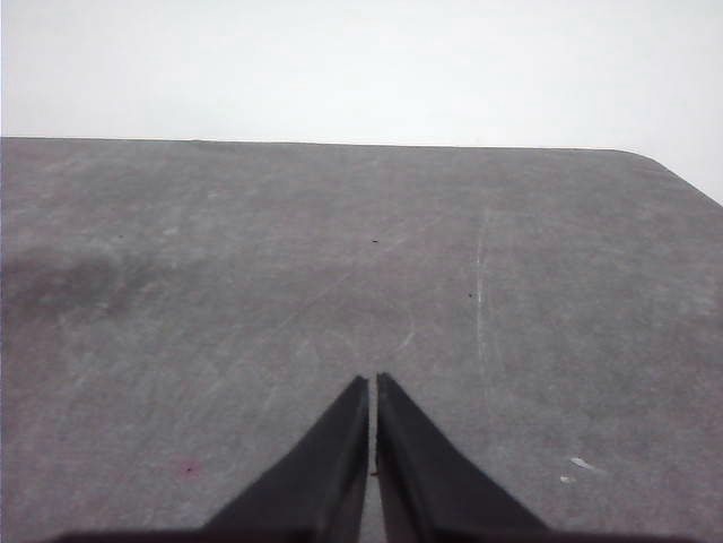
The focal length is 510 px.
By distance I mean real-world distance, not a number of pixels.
The segment joining the spot at pixel column 138, row 19 and the spot at pixel column 530, row 455 has a length of 65.7 centimetres.
The segment joining the spot at pixel column 12, row 175 and the spot at pixel column 164, row 484 has a length of 49.5 centimetres.
The segment joining the spot at pixel column 315, row 173 and the spot at pixel column 685, row 342 has a length of 41.6 centimetres.
Between the spot at pixel column 12, row 175 and the spot at pixel column 81, row 448, the one closer to the camera is the spot at pixel column 81, row 448.
Looking through the camera, the spot at pixel column 530, row 455 is about 26.2 centimetres away.
The spot at pixel column 315, row 173 lies at roughly 60.9 centimetres from the camera.
